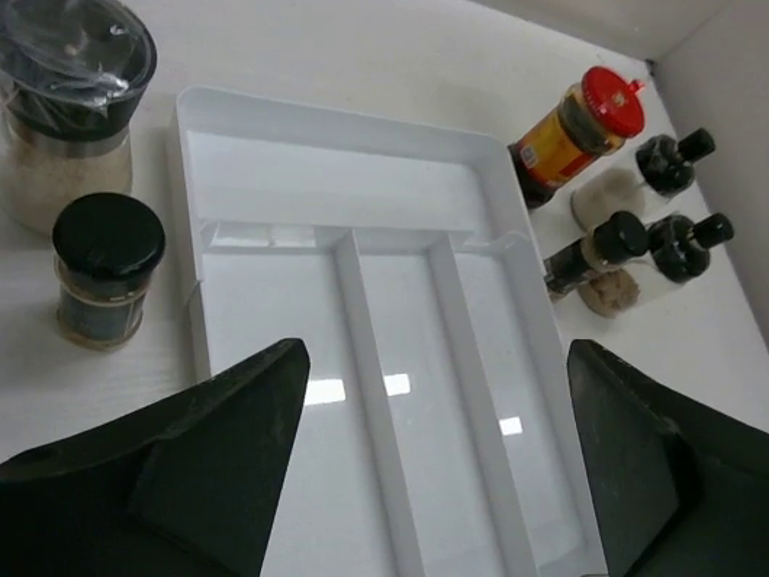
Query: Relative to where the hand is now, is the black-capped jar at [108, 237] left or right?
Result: left
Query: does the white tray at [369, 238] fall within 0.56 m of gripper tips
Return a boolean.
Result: true
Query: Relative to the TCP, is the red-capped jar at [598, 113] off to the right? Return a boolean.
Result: true
